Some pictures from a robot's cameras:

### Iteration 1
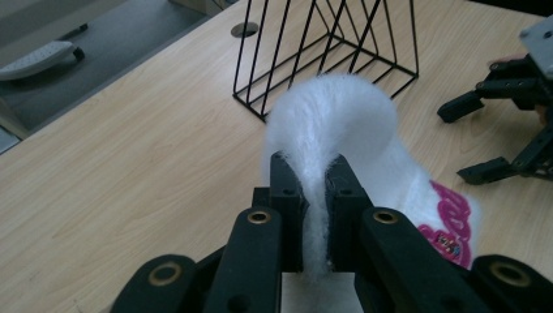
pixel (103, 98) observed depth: 42.6 cm
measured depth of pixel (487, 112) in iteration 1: 32.2 cm
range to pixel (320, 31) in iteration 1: 45.5 cm

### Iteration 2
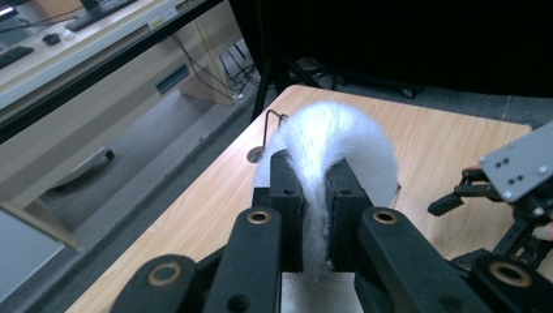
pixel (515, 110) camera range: 127.1 cm
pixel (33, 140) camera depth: 113.7 cm
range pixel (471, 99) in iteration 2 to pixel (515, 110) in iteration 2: 18.1 cm

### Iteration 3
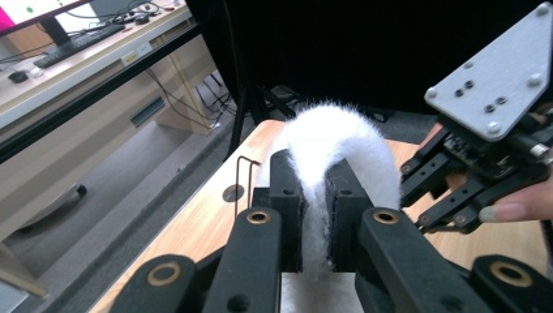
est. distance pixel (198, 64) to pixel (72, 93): 75.1 cm
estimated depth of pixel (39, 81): 112.7 cm

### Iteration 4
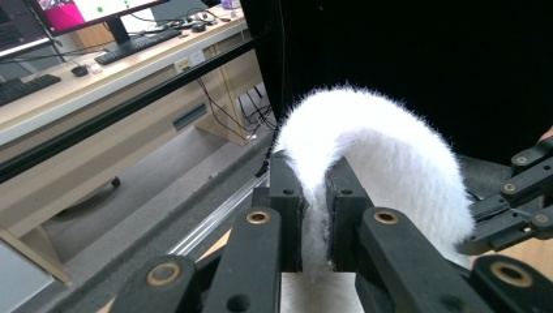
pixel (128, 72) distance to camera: 122.2 cm
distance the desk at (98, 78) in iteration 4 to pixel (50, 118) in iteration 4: 24.0 cm
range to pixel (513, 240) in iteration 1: 24.3 cm
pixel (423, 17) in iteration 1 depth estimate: 44.4 cm
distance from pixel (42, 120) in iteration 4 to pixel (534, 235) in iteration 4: 135.1 cm
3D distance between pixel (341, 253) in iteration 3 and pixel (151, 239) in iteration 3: 145.7 cm
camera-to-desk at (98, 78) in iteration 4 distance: 117.0 cm
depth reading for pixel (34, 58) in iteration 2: 113.8 cm
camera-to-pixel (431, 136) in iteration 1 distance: 31.4 cm
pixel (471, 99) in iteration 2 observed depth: 138.4 cm
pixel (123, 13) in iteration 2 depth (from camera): 131.3 cm
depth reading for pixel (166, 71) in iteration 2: 150.0 cm
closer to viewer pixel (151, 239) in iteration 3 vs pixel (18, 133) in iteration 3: Pixel (18, 133) in iteration 3
